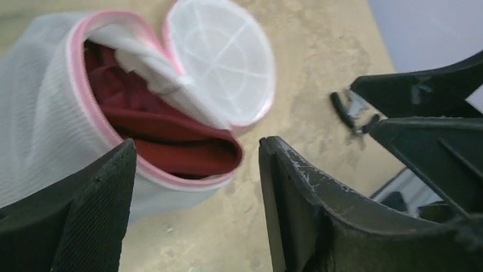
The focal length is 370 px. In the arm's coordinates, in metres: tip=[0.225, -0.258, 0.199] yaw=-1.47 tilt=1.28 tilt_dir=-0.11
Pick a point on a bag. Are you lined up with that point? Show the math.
Bag: pixel (19, 121)
Spot straight below the gripper: (146, 163)
Offset right in the picture ≈ -0.058 m
Offset up in the picture ≈ 0.023 m
Picture right, in the arm's axes = (cos(yaw), sin(yaw)) = (cos(-1.47), sin(-1.47)) = (0.101, -0.995)
Picture up, in the arm's axes = (-sin(yaw), cos(yaw)) = (0.995, 0.101)
Move = offset right × picture right + offset up × picture up = -0.058 × (0.101, -0.995) + 0.023 × (0.995, 0.101) = (0.017, 0.060) m
Goal = tip + move = (0.225, -0.258) + (0.017, 0.060) = (0.242, -0.198) m
Distance to move = √(0.017² + 0.060²) = 0.062 m
Lined up (within 0.02 m)? 0.062 ≥ 0.02, so no
